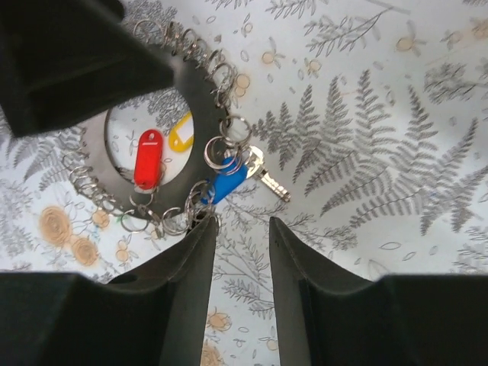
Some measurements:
> For a person standing opposite the camera and facing it, which side of the red key @ column 149, row 149 is the blue tag @ column 224, row 183 on from their point of view, left or right?
left
> Which direction, right or left in the image, do you nudge the blue tag @ column 224, row 183 to move it nearer the red key @ column 149, row 149?
left
